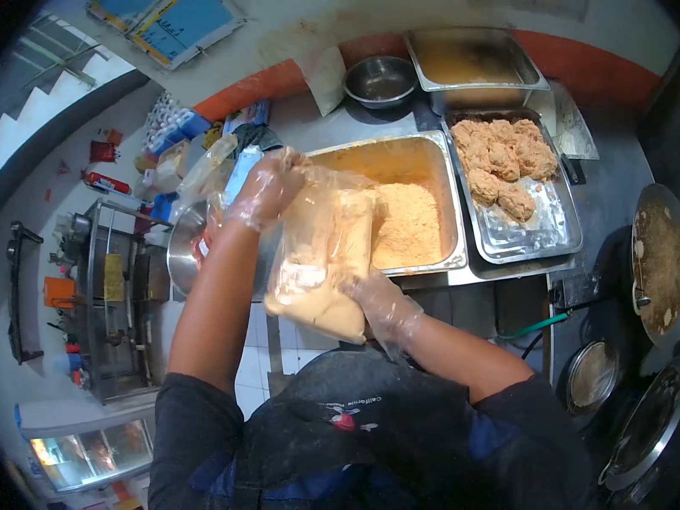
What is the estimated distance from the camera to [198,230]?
70.1 centimetres

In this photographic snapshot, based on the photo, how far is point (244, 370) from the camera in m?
1.597

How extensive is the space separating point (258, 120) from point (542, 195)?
0.835 metres

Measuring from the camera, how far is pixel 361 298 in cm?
32.0

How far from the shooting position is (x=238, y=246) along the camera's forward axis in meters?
0.298

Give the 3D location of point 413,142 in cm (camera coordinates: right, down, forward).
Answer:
(14.2, -22.0, 46.2)

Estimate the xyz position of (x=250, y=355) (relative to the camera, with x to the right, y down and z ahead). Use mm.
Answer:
(-601, 664, 1573)

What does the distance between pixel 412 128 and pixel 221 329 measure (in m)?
0.615

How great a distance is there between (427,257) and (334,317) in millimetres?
292

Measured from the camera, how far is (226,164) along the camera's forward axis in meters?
0.705

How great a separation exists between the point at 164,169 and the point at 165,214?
1.341 feet

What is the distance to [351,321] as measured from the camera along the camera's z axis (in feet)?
1.085

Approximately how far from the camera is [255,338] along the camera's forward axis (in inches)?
61.76

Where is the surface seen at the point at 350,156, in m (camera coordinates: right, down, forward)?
(0.021, -0.202, 0.511)

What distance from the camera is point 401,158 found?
20.17 inches

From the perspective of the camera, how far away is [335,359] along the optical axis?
37.6 cm

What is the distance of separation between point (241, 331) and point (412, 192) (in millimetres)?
446
